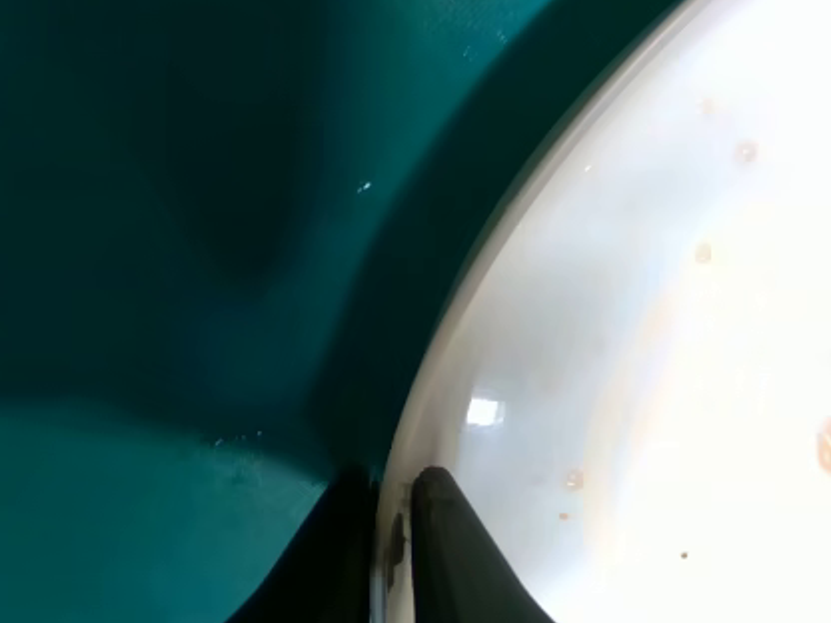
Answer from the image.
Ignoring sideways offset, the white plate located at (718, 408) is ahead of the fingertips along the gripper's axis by 11 mm.
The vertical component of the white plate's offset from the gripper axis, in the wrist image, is 7 mm up.
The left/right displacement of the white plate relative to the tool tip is 52 mm right.
